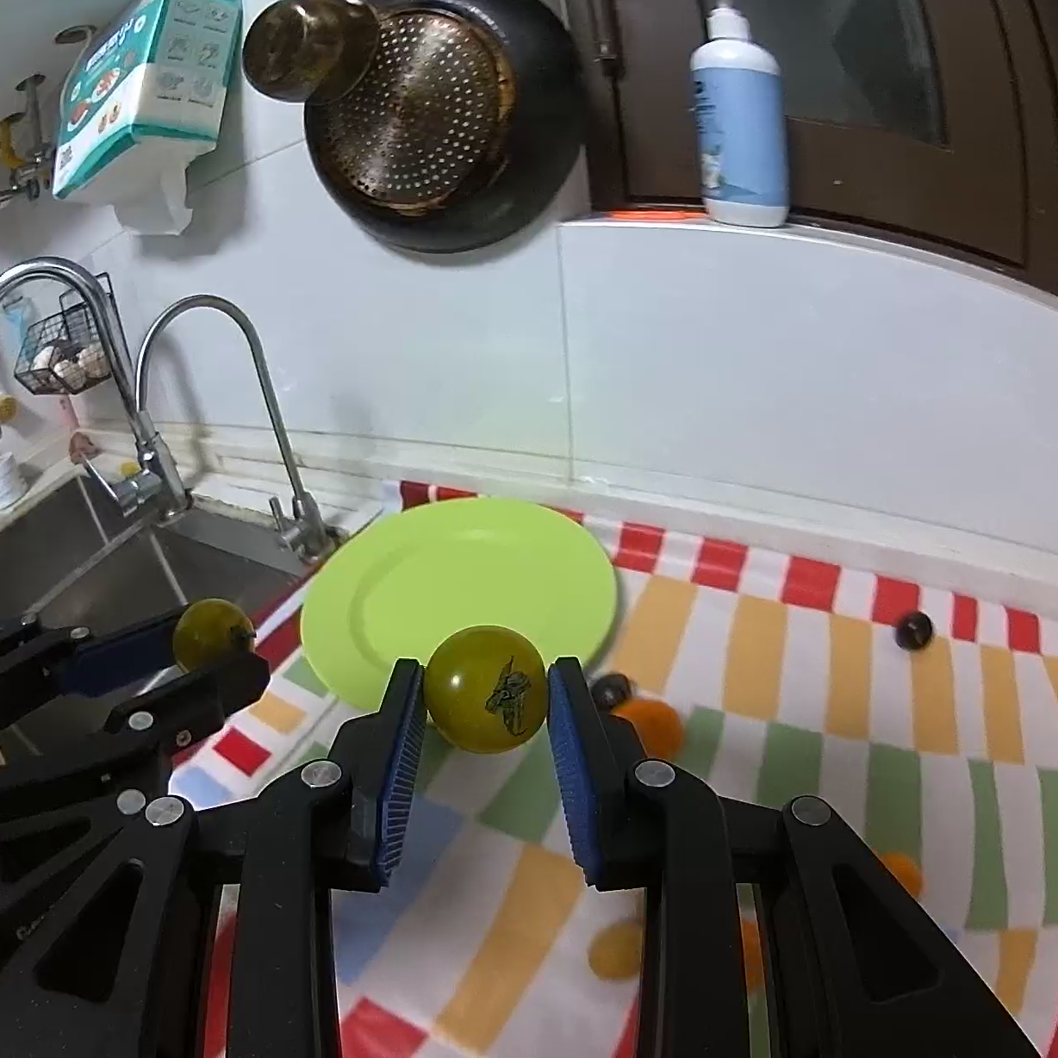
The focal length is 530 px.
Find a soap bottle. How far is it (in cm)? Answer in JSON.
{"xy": [743, 153], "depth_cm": 23.8}
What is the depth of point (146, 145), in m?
0.29
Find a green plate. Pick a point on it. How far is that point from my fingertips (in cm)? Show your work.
Where the fingertips would meet: pixel (490, 677), depth: about 12.9 cm
Green plate: pixel (427, 574), depth: about 40.1 cm
Forward = object depth - fingertip depth = 40.1 - 12.9 = 27.2 cm
Right of the fingertips: about -4.6 cm
Down from the fingertips: about -0.4 cm
Distance = sqrt(forward^2 + right^2 + down^2) = sqrt(27.2^2 + (-4.6)^2 + (-0.4)^2) = 27.6 cm
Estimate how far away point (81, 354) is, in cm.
58.2
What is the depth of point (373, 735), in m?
0.09
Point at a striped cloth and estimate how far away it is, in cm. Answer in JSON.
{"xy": [777, 678], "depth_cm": 28.8}
